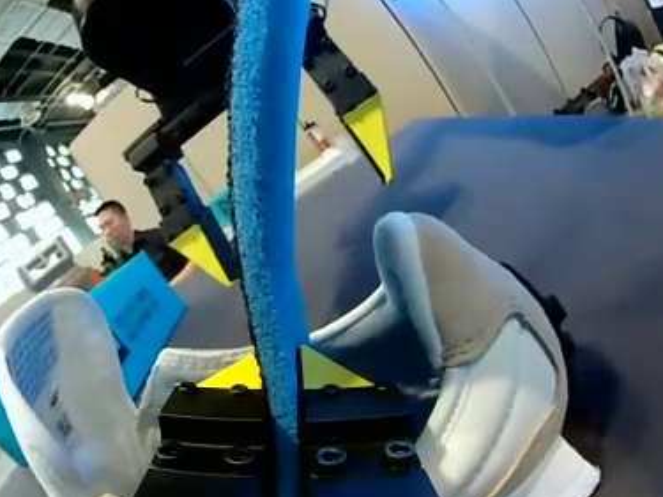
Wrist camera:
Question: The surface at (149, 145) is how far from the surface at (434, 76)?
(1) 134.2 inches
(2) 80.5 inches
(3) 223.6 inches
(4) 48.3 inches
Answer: (2) 80.5 inches

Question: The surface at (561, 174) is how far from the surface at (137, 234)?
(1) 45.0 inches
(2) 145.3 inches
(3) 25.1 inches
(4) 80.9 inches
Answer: (4) 80.9 inches

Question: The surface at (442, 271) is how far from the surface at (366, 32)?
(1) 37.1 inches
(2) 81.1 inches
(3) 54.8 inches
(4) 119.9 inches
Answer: (2) 81.1 inches

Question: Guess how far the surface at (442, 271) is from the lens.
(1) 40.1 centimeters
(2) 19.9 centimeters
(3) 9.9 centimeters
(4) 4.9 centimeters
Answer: (3) 9.9 centimeters

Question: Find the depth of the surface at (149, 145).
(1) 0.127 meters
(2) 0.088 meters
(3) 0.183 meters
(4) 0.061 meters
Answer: (3) 0.183 meters

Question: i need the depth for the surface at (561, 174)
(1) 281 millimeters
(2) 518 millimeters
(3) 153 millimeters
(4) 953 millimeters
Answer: (1) 281 millimeters

